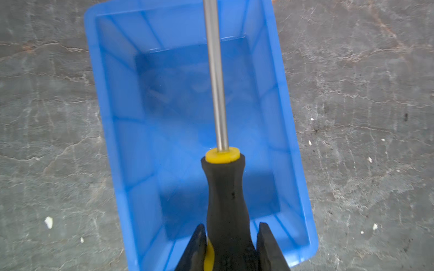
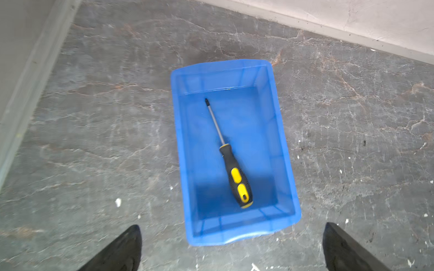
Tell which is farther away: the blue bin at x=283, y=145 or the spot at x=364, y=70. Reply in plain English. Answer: The farther one is the spot at x=364, y=70.
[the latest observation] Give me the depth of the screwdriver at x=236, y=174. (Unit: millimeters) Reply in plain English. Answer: Its depth is about 246mm.
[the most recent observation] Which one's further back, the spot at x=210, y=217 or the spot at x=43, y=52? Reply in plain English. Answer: The spot at x=43, y=52 is the more distant one.
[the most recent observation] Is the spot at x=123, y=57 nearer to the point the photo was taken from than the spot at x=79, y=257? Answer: No
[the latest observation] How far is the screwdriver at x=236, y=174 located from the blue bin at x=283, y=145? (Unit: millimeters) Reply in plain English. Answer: Close to 72mm.
